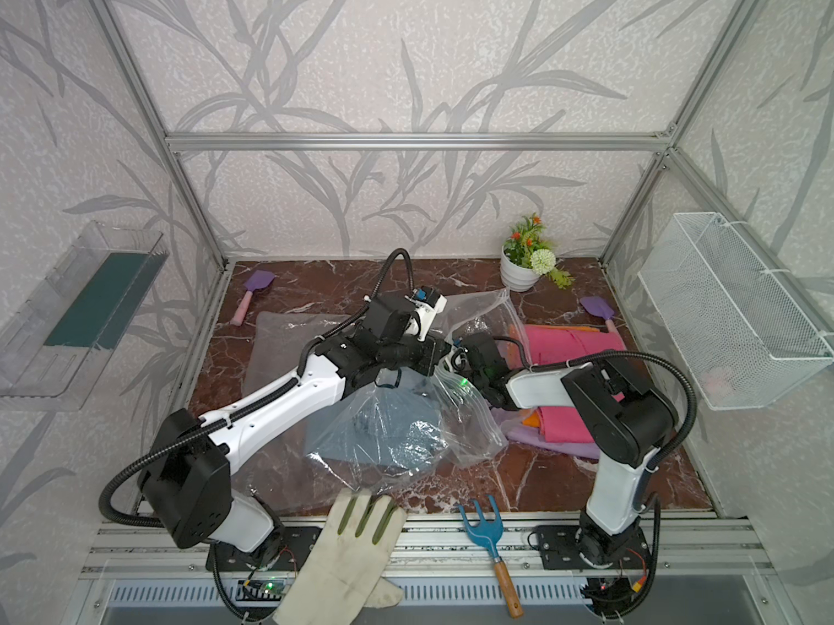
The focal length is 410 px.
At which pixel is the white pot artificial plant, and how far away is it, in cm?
(527, 254), 103.0 cm
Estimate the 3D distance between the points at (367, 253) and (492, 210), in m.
0.39
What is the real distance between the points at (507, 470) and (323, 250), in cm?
79.6
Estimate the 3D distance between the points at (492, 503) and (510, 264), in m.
0.58
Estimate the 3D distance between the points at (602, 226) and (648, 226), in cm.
12.5
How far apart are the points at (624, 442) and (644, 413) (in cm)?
5.5
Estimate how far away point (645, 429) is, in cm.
50.5
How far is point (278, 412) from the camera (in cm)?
48.8
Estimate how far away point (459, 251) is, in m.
1.26
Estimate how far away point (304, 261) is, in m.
1.24
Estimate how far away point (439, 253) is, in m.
1.27
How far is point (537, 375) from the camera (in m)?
0.66
